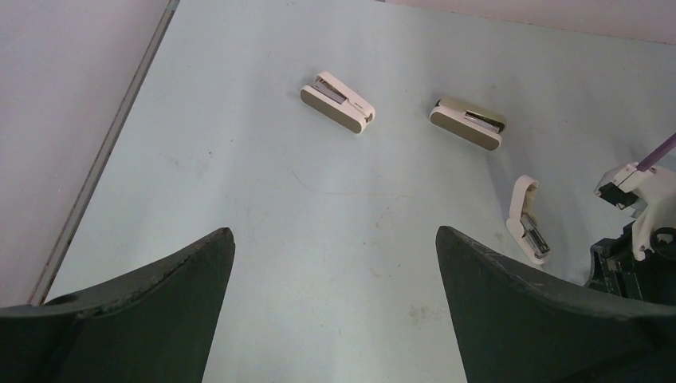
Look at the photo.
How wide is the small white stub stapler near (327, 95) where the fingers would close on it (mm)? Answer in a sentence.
That'd be about 48 millimeters.
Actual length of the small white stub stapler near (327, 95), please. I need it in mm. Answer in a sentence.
I'd put the small white stub stapler near (327, 95) at 98 millimeters.
